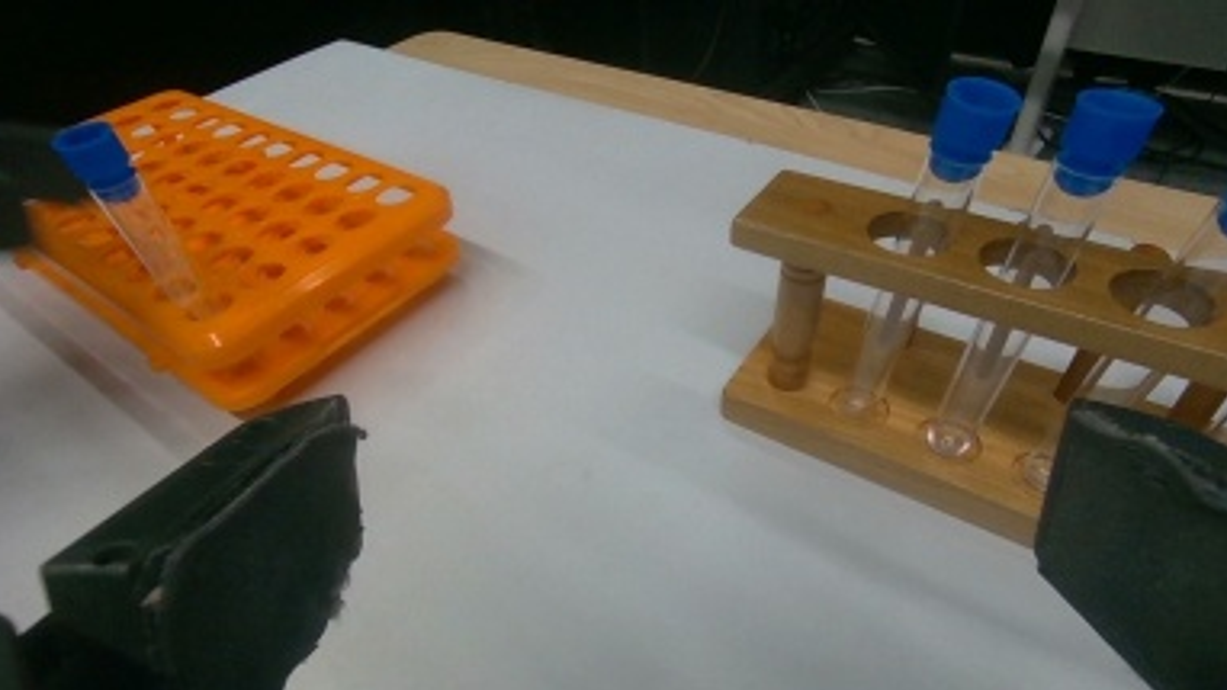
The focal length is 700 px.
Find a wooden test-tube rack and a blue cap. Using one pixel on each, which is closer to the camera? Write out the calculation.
Wooden test-tube rack: pixel (814, 223), depth ≈ 19.5 cm
Blue cap: pixel (978, 107), depth ≈ 15.4 cm
Depths: 15.4 < 19.5
Closer to the camera: blue cap
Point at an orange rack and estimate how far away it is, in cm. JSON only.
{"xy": [316, 242], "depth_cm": 28.2}
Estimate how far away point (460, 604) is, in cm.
21.4
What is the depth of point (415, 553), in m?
0.228
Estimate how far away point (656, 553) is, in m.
0.221
